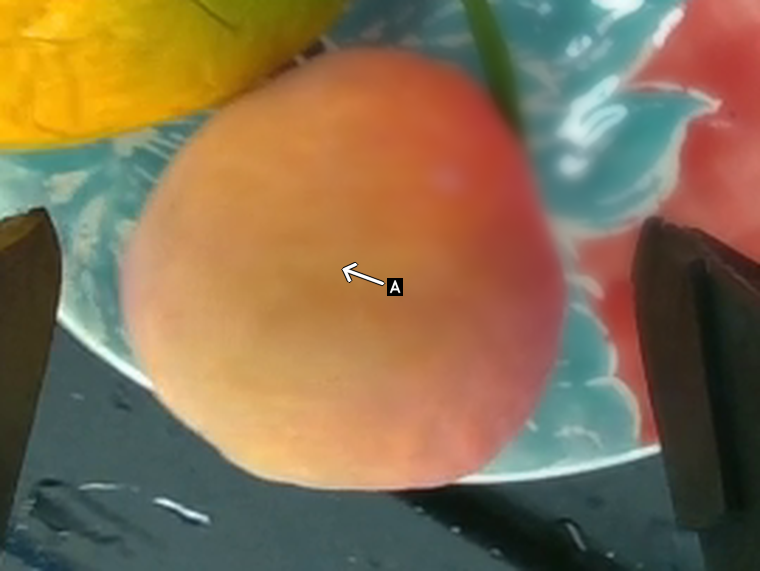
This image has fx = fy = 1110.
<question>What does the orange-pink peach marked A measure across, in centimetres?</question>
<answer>6.8 cm.</answer>
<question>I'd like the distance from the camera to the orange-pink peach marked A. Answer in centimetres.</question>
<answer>15.4 cm.</answer>
